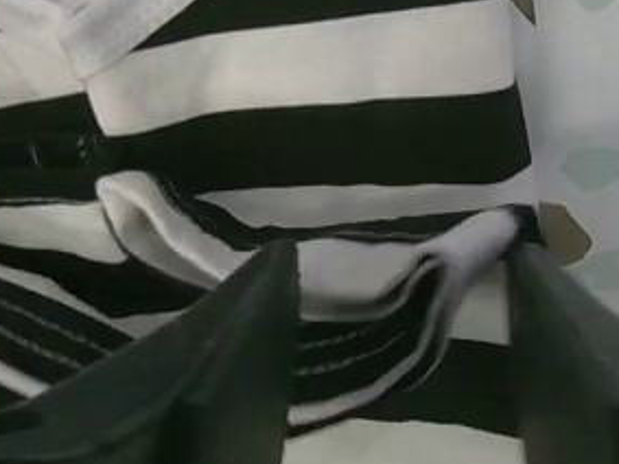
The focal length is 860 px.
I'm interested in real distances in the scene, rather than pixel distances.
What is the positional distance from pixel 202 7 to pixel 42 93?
52 millimetres

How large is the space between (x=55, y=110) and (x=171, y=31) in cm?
4.2

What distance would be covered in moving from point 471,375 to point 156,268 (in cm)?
7.7

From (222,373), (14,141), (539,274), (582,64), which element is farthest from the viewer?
(14,141)

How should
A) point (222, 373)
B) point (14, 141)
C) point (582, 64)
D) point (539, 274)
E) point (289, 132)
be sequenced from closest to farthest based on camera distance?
point (222, 373), point (539, 274), point (582, 64), point (289, 132), point (14, 141)

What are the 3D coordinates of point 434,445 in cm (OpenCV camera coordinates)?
(3.0, 5.1, 20.8)

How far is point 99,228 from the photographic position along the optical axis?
210mm

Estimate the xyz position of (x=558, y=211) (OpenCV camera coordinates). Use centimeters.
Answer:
(5.7, -0.5, 19.4)

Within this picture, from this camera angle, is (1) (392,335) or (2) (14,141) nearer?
(1) (392,335)

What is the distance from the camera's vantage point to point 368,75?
0.192m

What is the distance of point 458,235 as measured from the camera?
180 millimetres

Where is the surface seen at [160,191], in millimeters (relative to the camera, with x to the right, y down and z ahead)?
(-33, -9, 201)

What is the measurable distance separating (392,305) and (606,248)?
5.3 centimetres

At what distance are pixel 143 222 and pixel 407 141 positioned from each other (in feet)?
0.208

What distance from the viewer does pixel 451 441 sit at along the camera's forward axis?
20.6 cm

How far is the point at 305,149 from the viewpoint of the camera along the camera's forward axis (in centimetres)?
20.5

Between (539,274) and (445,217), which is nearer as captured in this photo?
(539,274)

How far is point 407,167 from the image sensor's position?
0.195 m

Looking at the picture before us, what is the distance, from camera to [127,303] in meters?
0.221

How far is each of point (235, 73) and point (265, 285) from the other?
0.304 ft

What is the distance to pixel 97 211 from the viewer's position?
208 millimetres

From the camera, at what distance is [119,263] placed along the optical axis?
21.4cm

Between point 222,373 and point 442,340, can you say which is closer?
point 222,373
